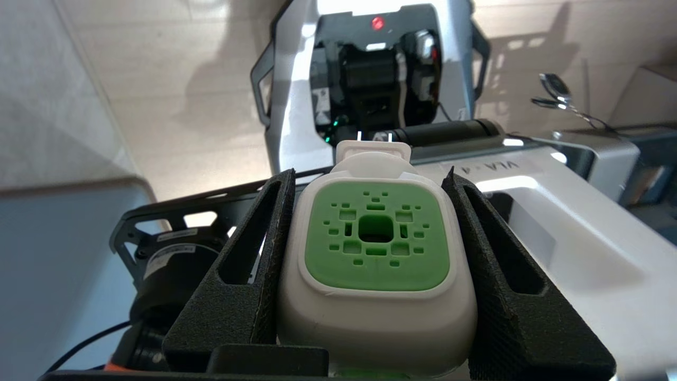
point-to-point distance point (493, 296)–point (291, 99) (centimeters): 81.3
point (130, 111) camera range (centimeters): 104.0
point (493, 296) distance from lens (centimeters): 7.0
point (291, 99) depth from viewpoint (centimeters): 83.0
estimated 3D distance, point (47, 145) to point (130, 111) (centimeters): 28.7
